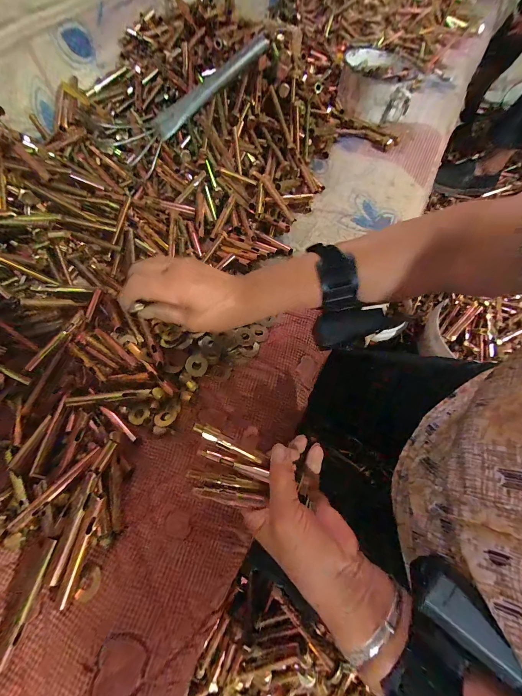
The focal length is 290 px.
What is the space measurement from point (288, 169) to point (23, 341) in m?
0.466

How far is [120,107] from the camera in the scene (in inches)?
20.43

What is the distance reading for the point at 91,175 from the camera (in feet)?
1.528

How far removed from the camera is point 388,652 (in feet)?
0.620

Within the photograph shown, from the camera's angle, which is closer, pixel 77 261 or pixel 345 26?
pixel 77 261

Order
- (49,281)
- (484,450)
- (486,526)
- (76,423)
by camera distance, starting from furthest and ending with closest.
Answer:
(49,281) → (76,423) → (484,450) → (486,526)

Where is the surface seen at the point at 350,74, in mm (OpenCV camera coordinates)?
(172, -526, 555)

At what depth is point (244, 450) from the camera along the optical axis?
257 millimetres

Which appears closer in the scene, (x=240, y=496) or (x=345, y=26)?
(x=240, y=496)

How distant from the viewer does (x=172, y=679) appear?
0.216m

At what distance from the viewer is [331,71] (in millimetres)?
628

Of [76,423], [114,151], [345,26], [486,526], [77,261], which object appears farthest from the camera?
[345,26]

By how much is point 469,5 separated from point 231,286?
1584 mm

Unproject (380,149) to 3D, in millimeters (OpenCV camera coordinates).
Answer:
(227, -379, 551)

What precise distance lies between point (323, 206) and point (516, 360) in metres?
0.342

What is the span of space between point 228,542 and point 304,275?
0.859 feet

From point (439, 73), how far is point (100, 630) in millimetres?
1260

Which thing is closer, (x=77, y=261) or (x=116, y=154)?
(x=77, y=261)

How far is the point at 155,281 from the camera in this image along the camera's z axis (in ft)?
0.812

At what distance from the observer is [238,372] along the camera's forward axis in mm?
331

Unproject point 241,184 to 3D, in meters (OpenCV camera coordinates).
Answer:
(-0.032, -0.266, 0.469)

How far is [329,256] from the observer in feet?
0.915
